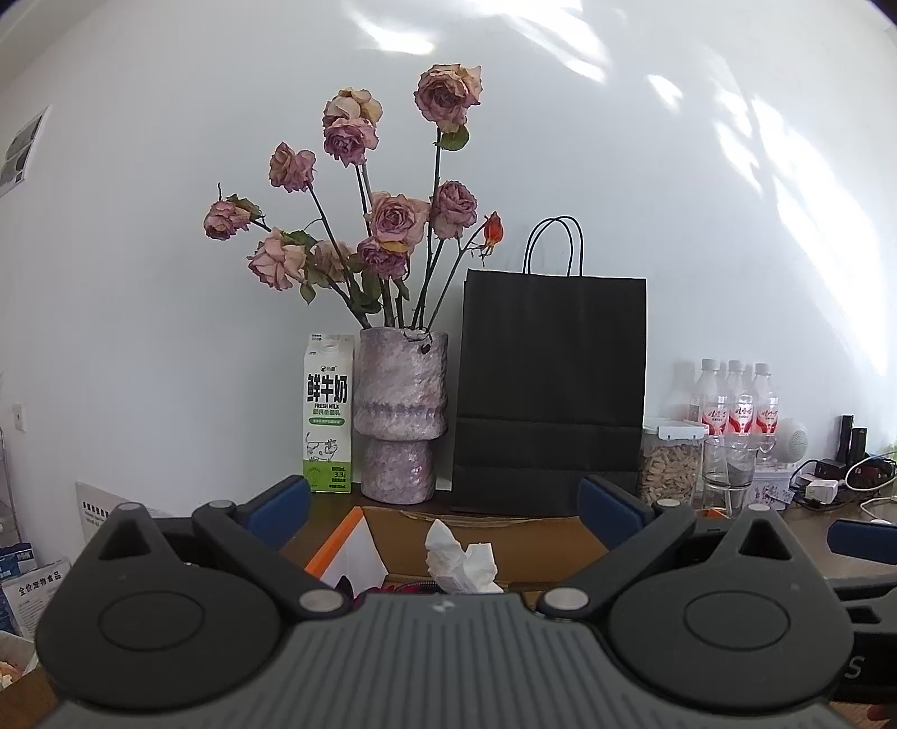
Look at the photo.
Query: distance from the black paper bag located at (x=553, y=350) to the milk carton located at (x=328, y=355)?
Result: 12.2 inches
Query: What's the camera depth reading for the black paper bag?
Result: 21.3 inches
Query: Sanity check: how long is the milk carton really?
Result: 9.1 inches
